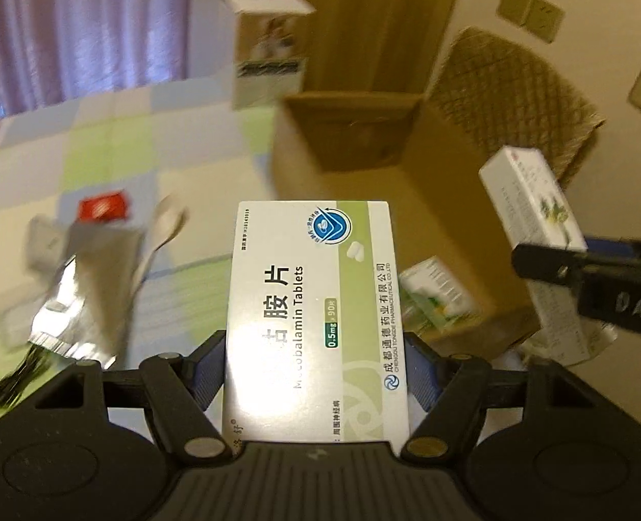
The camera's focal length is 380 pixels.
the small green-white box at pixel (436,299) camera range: 38 cm
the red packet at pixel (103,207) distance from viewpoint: 41 cm
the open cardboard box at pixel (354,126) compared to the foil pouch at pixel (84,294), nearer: the foil pouch
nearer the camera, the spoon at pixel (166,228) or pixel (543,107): the spoon at pixel (166,228)
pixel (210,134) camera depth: 56 cm
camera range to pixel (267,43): 55 cm
